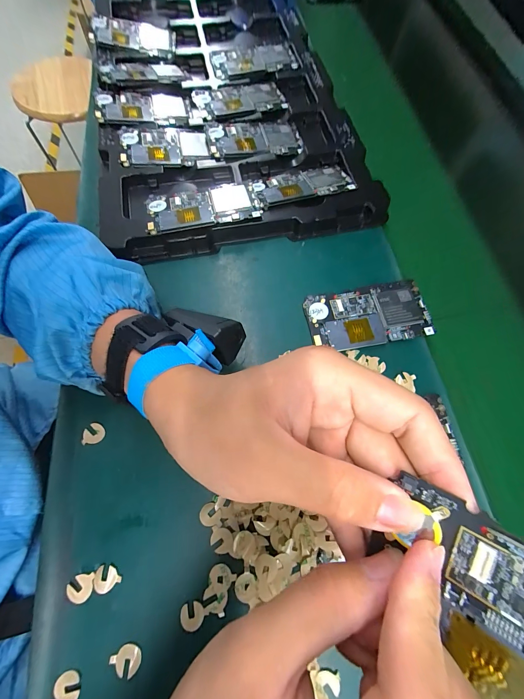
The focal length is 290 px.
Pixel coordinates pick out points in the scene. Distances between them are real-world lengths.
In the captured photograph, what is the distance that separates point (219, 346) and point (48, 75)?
1.191m

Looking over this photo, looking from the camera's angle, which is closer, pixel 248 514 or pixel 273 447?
pixel 273 447

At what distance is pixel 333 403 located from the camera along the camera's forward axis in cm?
12.5

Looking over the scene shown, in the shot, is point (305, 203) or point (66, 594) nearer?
point (66, 594)

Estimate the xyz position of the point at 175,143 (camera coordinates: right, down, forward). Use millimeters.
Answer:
(-112, -269, 374)

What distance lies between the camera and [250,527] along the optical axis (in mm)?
230

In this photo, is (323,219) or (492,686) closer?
(492,686)

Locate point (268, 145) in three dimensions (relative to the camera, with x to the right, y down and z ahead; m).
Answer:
(0.009, -0.267, 0.375)

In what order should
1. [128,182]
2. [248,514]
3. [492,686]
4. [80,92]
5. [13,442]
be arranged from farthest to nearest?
[80,92] → [128,182] → [13,442] → [248,514] → [492,686]

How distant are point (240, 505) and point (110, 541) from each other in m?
0.104

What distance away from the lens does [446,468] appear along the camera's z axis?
11.2cm

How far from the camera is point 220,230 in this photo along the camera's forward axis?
320 mm

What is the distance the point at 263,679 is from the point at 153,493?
0.167m

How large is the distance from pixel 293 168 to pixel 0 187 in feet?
1.001

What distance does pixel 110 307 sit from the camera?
20.4cm

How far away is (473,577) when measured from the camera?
0.341 feet

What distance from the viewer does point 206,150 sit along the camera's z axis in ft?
1.245

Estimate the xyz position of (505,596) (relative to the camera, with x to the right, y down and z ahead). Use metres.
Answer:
(0.084, 0.085, 0.099)

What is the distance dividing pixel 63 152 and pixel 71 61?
2.080 ft

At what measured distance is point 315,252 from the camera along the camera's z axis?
0.331 meters

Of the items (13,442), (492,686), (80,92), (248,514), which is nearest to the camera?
(492,686)

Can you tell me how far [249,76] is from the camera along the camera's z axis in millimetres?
420
